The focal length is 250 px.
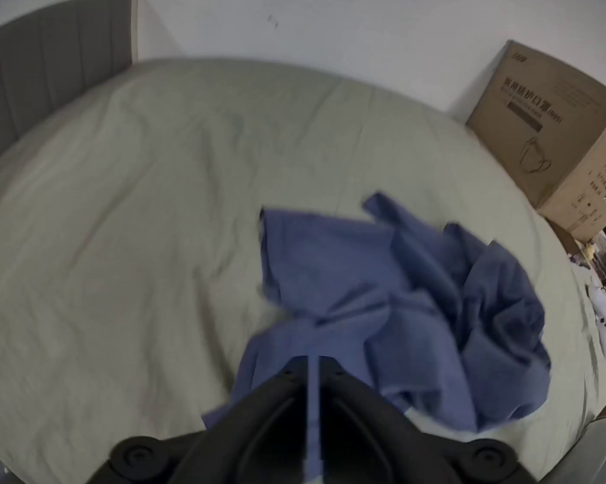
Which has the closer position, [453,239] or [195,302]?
[195,302]

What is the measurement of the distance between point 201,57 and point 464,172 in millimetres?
996

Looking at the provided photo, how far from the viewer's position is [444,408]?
14.2cm

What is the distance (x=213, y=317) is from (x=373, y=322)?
0.13 meters

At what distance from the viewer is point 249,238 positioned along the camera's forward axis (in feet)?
0.80

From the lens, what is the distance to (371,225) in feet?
0.89

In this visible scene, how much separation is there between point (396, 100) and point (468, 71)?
17.19 inches

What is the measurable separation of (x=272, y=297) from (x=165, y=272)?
0.10 meters

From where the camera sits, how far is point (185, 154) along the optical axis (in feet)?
1.02

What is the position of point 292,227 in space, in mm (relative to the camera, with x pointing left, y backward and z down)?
(11, -256, -16)

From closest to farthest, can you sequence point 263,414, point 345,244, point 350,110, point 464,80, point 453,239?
point 263,414, point 345,244, point 453,239, point 350,110, point 464,80

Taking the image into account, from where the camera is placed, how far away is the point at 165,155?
30.2 cm

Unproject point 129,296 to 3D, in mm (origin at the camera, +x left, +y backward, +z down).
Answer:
(154, -180, 46)

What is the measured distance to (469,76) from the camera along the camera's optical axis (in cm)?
73.6

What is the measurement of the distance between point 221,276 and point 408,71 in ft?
3.43

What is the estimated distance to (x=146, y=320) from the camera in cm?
17.1

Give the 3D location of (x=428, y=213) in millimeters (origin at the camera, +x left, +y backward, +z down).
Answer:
(-187, -337, -45)

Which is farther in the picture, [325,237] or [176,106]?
[176,106]

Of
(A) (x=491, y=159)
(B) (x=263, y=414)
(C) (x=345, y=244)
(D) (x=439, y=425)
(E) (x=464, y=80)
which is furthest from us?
(E) (x=464, y=80)

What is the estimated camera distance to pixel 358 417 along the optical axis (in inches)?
2.43

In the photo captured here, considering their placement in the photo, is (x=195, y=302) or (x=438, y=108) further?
(x=438, y=108)

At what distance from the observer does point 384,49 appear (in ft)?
2.38

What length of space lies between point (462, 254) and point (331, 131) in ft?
1.03
